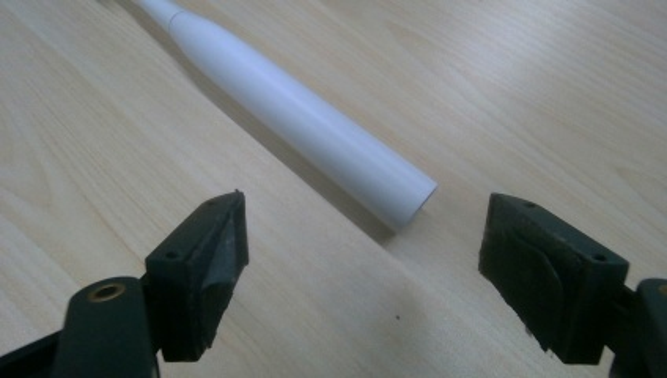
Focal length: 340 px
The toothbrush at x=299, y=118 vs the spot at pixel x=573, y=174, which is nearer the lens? The toothbrush at x=299, y=118.
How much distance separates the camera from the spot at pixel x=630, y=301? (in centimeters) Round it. 6 cm.
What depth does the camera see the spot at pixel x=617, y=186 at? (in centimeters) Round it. 17 cm.
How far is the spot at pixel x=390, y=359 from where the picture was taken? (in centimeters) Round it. 13 cm.
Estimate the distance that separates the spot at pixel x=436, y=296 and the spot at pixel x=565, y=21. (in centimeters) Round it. 21 cm.
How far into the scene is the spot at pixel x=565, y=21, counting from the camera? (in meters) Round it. 0.23 m.
